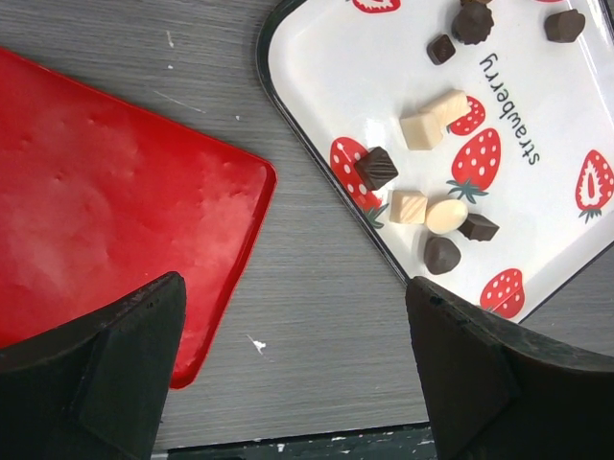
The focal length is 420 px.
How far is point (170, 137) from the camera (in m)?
0.292
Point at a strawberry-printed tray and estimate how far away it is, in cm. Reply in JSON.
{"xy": [548, 160], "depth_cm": 37.4}
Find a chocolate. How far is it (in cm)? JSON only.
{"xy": [376, 168], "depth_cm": 32.0}
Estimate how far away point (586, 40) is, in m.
0.347
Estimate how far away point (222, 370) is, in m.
0.355
